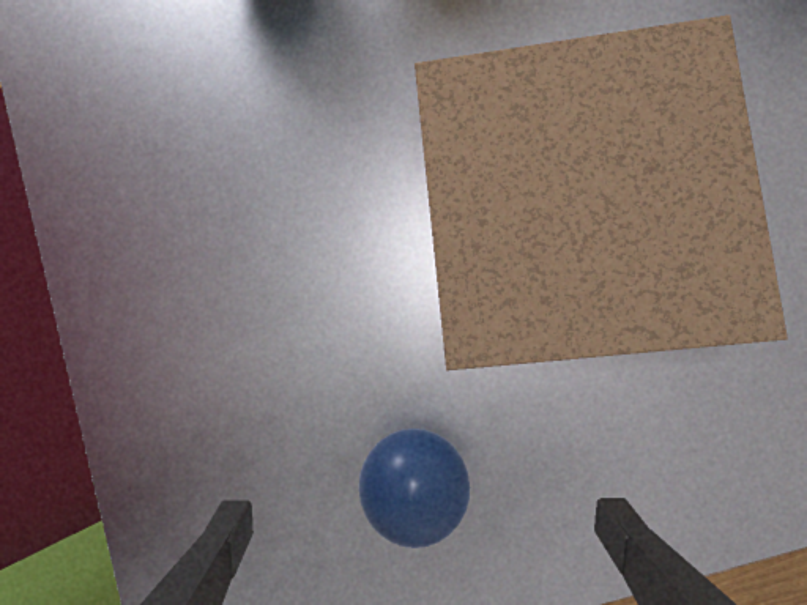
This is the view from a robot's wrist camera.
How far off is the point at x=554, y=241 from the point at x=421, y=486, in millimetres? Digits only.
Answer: 114
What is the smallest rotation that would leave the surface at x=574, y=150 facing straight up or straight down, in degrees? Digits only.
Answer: 0
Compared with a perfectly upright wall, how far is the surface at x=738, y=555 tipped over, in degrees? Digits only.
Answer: 89
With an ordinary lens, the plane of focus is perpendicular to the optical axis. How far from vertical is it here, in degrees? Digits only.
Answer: 82
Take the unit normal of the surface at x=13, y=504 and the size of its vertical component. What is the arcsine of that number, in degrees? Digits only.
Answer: 0
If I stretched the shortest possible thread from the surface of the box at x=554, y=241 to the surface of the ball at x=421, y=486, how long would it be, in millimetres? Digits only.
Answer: 28
